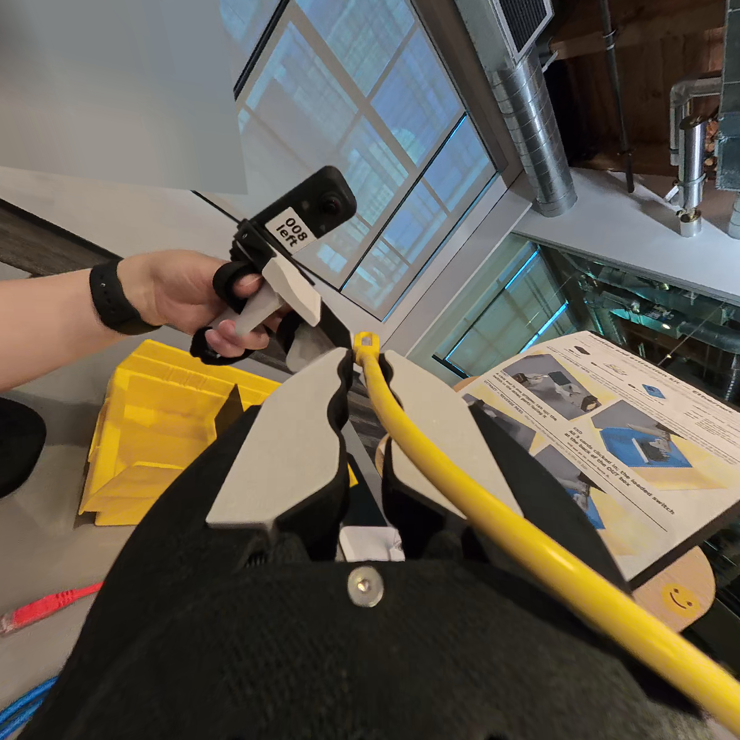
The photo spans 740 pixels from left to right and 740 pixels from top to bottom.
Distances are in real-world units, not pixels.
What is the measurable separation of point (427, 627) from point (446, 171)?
147.92 inches

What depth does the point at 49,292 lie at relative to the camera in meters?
0.252

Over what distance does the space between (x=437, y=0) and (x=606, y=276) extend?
291.6cm

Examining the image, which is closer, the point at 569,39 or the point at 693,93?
the point at 693,93

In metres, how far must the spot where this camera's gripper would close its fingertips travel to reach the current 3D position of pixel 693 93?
2.848

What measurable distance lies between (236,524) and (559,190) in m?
3.693

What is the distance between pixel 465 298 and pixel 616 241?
1.458 metres

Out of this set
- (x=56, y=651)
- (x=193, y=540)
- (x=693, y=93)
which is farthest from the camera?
(x=693, y=93)

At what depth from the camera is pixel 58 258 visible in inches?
74.31

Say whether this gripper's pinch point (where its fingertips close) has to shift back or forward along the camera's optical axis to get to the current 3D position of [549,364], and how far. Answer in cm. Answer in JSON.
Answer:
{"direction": "forward", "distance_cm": 33.4}

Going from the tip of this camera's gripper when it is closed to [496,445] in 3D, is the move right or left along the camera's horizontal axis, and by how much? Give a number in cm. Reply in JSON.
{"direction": "right", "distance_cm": 3.5}

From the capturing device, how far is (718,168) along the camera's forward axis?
70.04 inches

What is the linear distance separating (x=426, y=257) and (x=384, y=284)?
58.5 cm

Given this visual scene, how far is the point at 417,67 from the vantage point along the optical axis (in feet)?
8.296

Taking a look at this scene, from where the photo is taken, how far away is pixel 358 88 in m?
2.441

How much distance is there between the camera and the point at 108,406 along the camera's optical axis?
13.96 inches

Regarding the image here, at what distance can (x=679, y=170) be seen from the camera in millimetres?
1911

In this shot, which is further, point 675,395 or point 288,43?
point 288,43

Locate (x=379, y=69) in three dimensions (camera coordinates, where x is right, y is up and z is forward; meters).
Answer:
(0.077, 2.352, 2.433)

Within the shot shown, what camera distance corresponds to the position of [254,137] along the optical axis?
7.617 feet

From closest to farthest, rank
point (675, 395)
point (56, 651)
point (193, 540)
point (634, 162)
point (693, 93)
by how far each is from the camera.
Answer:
point (193, 540) < point (56, 651) < point (675, 395) < point (693, 93) < point (634, 162)

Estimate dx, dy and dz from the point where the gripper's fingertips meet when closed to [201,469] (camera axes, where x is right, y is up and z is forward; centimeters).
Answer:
(-3.9, -3.1, -7.0)

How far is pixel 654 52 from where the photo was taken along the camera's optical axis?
2.146 meters

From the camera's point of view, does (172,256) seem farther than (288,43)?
No

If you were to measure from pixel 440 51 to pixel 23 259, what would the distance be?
3.202 m

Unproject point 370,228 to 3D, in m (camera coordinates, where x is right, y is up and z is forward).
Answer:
(0.006, 1.415, 3.111)

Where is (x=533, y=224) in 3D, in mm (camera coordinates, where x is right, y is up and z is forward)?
(1697, 1509, 3220)
